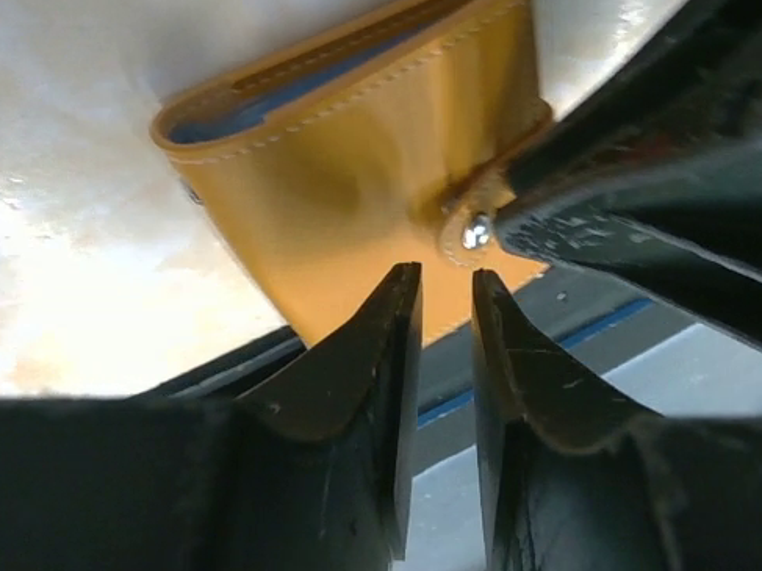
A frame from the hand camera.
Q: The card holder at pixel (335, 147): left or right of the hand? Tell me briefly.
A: Left, judging by the image.
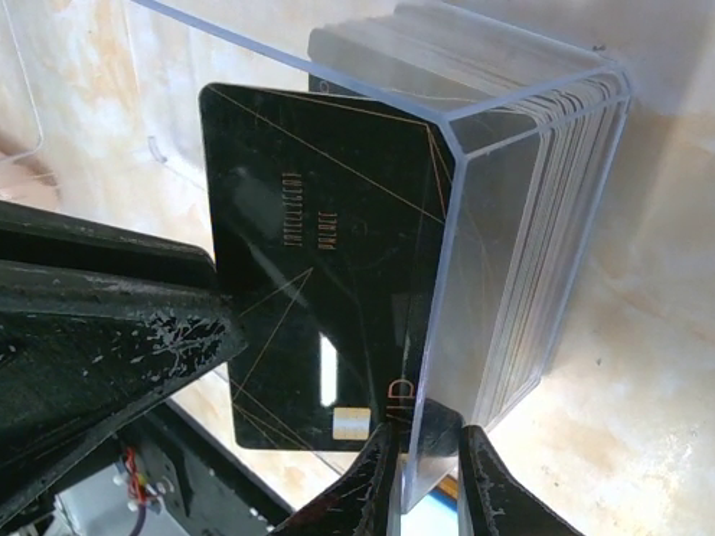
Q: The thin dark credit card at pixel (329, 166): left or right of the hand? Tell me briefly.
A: Left, judging by the image.
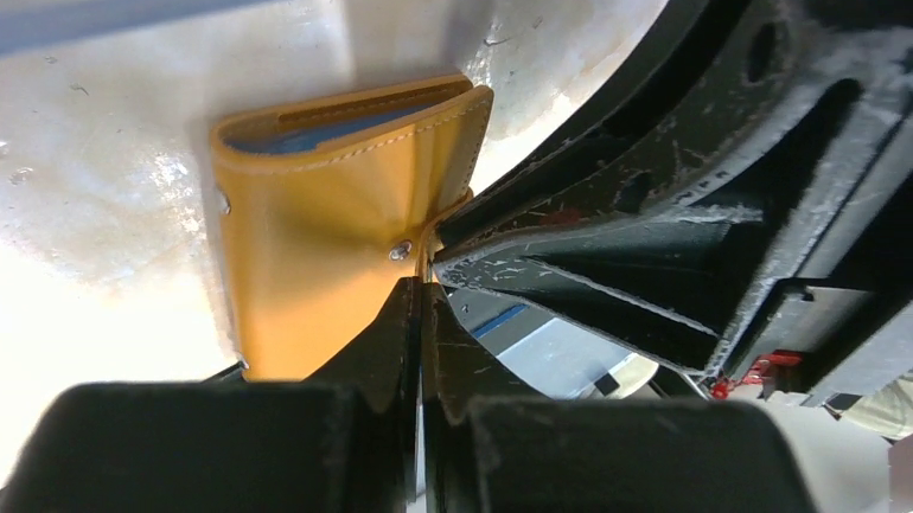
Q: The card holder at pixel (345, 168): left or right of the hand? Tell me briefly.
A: Left, judging by the image.
